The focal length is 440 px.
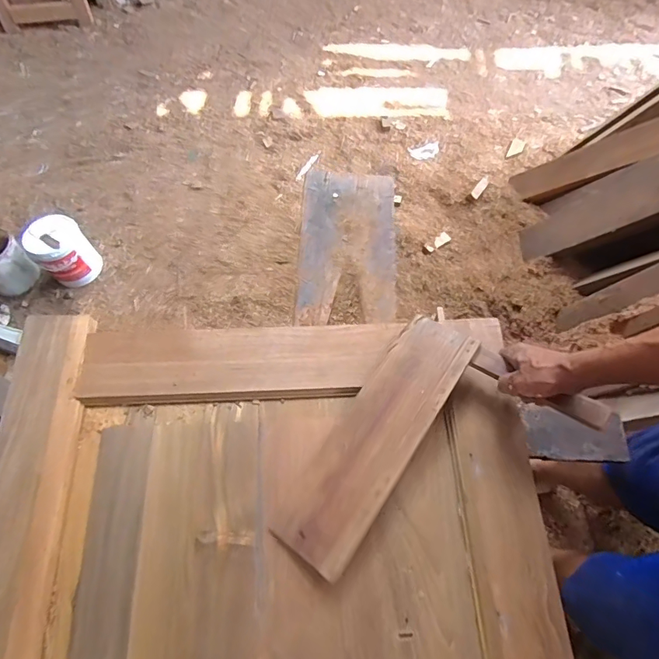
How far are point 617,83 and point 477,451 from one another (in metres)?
2.284

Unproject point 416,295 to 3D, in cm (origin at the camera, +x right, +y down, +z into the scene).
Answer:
(30.7, -12.0, 156.7)

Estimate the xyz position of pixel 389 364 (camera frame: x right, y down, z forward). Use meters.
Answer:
(0.094, 0.055, 0.690)

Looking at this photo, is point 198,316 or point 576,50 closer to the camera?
point 198,316

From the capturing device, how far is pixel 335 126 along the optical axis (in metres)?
1.966

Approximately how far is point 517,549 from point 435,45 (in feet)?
7.664

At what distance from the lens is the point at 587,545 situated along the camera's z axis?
1004 millimetres

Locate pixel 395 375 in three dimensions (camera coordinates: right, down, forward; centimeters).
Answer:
(10.2, 7.1, 67.7)

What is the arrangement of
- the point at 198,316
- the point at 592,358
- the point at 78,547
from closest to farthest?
the point at 592,358 → the point at 78,547 → the point at 198,316

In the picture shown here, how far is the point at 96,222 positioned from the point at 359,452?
1.583 m

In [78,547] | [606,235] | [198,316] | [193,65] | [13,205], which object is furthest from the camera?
[193,65]

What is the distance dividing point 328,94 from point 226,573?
6.479 feet

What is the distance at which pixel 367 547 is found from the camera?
2.012ft

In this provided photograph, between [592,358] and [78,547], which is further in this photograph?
[78,547]

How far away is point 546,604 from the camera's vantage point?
59.3 centimetres

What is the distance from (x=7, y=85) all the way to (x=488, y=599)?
276.0 cm

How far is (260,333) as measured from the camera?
73.6 cm

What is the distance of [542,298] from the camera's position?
136.5cm

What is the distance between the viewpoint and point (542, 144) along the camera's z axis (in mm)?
1890

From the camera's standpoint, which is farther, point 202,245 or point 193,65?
point 193,65

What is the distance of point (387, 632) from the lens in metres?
0.574

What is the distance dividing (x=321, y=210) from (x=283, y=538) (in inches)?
23.12

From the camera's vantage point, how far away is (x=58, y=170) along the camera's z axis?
6.208 ft
